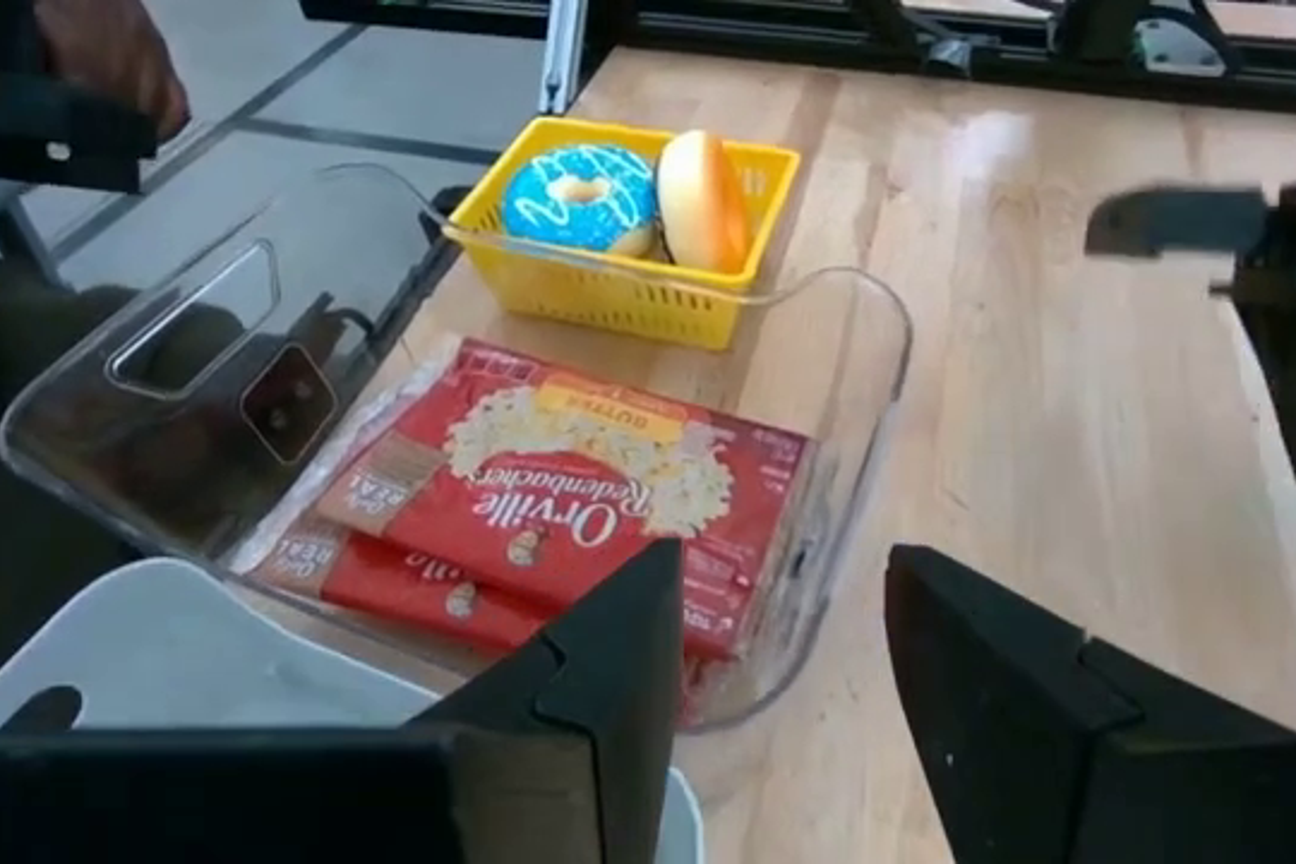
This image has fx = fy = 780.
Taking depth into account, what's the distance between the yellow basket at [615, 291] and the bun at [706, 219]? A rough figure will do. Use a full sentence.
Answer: The bun at [706, 219] lies at a distance from the yellow basket at [615, 291] of about 2in.
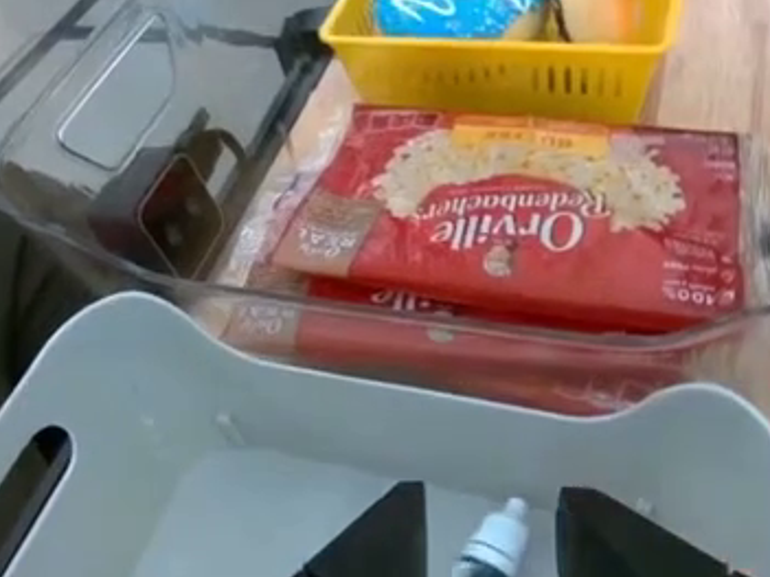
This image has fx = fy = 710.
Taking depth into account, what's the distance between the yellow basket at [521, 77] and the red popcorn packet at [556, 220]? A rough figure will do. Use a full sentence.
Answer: The red popcorn packet at [556, 220] lies at a distance from the yellow basket at [521, 77] of about 4in.
